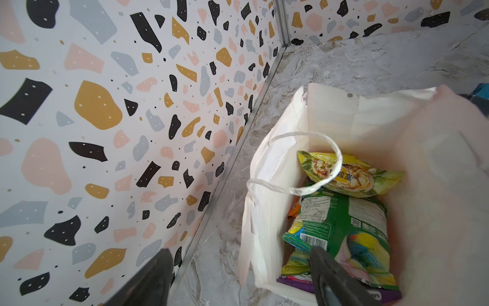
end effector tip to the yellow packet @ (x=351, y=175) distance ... 22.2 centimeters
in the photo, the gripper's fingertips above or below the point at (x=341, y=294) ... Above
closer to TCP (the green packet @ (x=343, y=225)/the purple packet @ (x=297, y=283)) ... The purple packet
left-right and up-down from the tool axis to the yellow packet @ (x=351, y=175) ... Right 15.9 centimeters and down 4.2 centimeters
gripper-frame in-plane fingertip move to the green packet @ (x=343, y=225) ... Right 14.4 centimeters and down 9.7 centimeters
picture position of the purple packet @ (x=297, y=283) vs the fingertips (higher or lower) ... Lower
